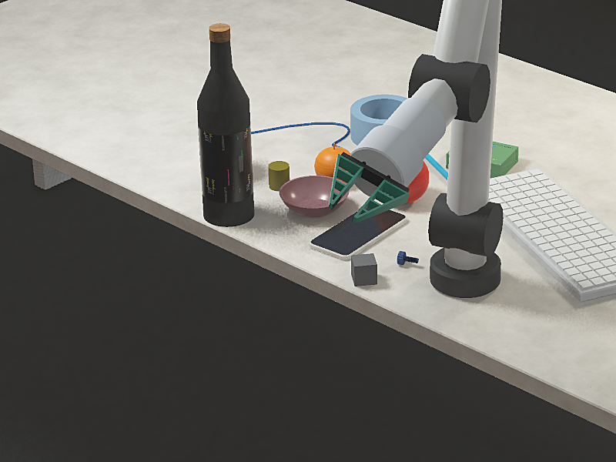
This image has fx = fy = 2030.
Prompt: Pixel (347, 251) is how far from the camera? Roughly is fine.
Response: 2.9 m

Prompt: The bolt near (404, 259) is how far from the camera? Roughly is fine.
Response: 2.9 m

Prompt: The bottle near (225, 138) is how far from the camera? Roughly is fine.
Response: 2.9 m

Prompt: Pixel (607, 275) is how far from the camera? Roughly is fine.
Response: 2.8 m

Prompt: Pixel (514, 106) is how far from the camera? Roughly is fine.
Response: 3.3 m

